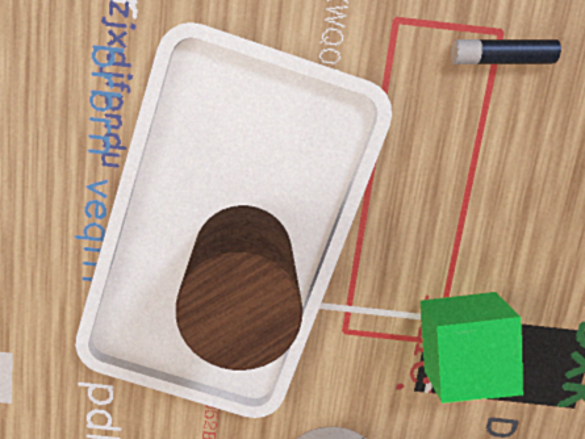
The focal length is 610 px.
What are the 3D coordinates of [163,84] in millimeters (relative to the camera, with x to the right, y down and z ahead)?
(-58, -60, 267)

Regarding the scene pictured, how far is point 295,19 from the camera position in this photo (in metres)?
0.268

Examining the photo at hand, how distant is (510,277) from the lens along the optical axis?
0.306 meters

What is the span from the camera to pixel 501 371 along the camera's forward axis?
11.25 inches

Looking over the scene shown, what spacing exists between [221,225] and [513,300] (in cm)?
15.3

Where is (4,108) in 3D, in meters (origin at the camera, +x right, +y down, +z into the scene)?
(-0.133, -0.051, 0.270)

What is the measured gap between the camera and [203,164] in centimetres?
28.0

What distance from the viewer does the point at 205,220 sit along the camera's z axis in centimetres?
28.7

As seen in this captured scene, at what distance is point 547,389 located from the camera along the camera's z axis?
324mm

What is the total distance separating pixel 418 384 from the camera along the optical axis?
319 millimetres

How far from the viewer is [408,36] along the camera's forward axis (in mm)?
273
